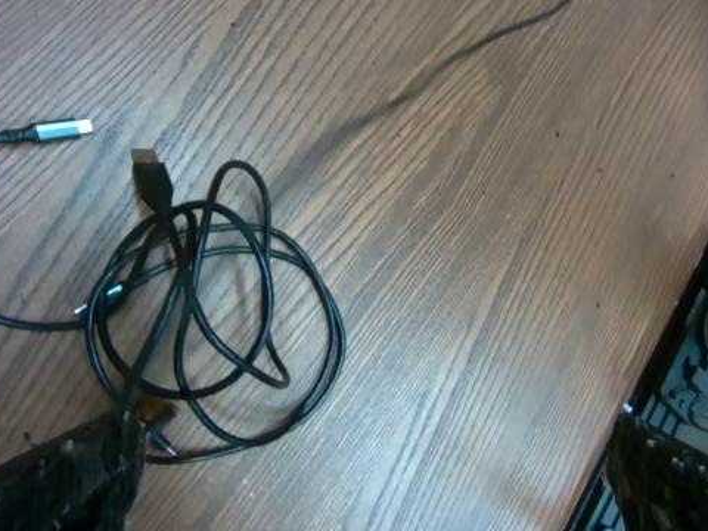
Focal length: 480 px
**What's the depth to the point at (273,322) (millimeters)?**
~332 mm

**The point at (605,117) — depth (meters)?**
~0.443 m

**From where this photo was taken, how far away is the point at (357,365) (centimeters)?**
~35.4 cm

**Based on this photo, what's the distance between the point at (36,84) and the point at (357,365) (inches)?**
~10.4 in

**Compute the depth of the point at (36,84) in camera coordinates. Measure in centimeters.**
~28.4 cm

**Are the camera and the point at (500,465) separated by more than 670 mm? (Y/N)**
N

